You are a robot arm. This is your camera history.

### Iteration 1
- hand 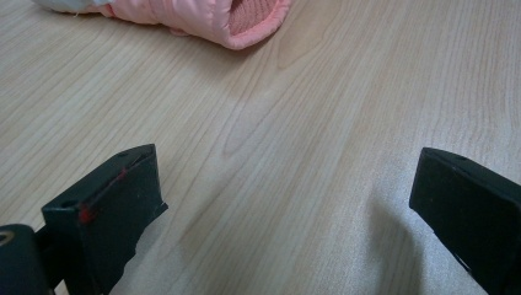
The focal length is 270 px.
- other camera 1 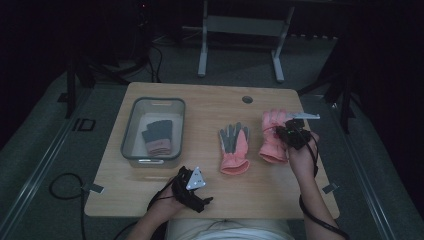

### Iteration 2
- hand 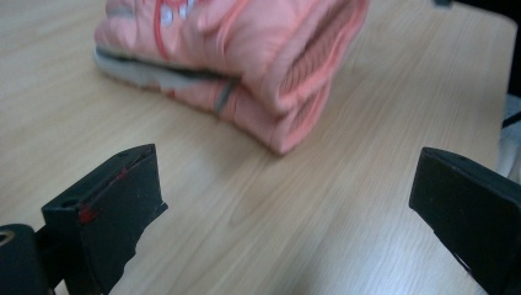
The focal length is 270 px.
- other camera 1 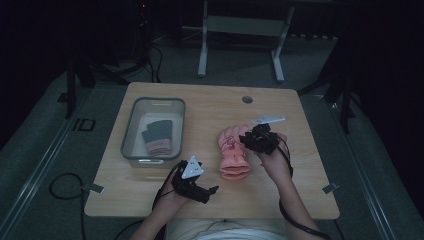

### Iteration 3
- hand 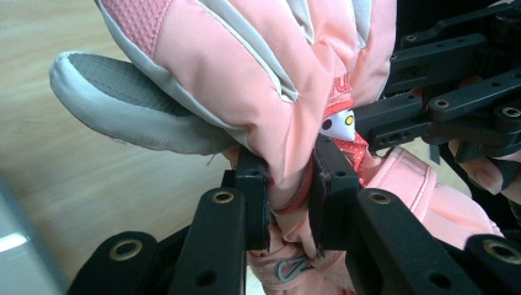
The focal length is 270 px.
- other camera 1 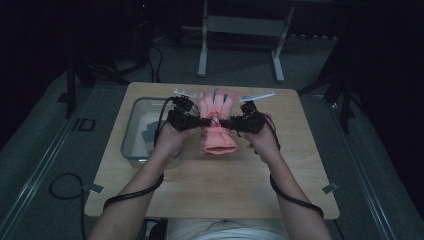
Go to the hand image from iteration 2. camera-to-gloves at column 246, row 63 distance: 5.6 inches
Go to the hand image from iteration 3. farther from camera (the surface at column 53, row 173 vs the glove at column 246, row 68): the surface at column 53, row 173
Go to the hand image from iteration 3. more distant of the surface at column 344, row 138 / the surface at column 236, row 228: the surface at column 344, row 138
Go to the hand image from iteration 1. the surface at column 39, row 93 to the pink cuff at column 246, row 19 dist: 5.1 inches
